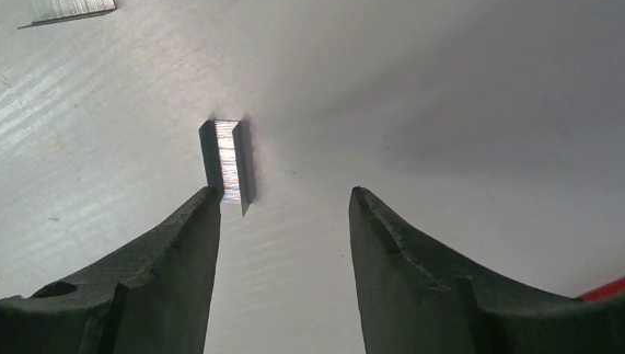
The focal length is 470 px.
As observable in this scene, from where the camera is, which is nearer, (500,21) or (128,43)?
(500,21)

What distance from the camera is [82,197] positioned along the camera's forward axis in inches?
7.66

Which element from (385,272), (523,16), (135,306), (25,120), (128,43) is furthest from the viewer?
(25,120)

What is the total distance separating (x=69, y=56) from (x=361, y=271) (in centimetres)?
12.4

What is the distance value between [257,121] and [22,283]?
0.163 meters

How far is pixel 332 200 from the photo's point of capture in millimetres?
173

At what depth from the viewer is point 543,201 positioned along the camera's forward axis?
159 millimetres

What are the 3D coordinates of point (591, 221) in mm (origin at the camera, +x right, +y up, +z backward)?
(91, -14, -159)

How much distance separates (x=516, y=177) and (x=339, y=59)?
6.9 centimetres

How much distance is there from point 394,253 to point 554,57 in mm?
82

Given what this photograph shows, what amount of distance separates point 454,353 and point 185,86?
0.127m

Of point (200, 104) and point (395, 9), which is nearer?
point (395, 9)

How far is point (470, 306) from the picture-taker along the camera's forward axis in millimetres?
63

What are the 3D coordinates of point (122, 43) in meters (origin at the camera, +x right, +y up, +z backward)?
(-0.065, 0.045, -0.154)

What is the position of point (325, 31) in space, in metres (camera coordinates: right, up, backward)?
(0.004, 0.044, -0.141)

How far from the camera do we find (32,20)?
0.508ft

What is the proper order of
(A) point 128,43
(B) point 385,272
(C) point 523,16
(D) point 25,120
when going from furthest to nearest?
(D) point 25,120
(A) point 128,43
(C) point 523,16
(B) point 385,272

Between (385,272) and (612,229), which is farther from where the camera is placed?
(612,229)

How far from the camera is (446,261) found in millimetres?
91

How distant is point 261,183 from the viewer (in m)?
0.175

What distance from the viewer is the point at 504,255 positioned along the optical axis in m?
0.173

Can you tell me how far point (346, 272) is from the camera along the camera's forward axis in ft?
0.623
